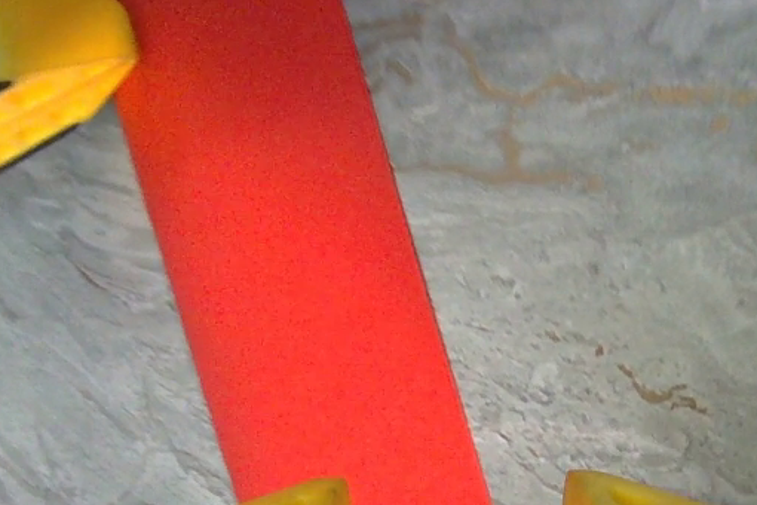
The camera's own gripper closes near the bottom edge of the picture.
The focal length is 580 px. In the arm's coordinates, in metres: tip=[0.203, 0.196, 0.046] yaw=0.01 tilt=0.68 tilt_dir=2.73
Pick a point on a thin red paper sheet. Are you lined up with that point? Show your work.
Thin red paper sheet: pixel (250, 122)
Going straight down, the gripper lands at: (548, 431)
Error right in the picture ~ -0.082 m
Error up in the picture ~ 0.066 m
Picture right, in the arm's axes = (cos(yaw), sin(yaw)) = (cos(0.01), sin(0.01)) = (1.000, 0.010)
Picture up, in the arm's axes = (-sin(yaw), cos(yaw)) = (-0.010, 1.000)
Move = error right * picture right + error up * picture up = -0.082 * (1.000, 0.010) + 0.066 * (-0.010, 1.000) = (-0.083, 0.065) m
Goal = tip + move = (0.203, 0.196) + (-0.083, 0.065) = (0.120, 0.261) m
Length of the move = sqrt((-0.083)**2 + 0.065**2) = 0.105 m
Lined up (within 0.02 m)? 0.105 >= 0.02, so no
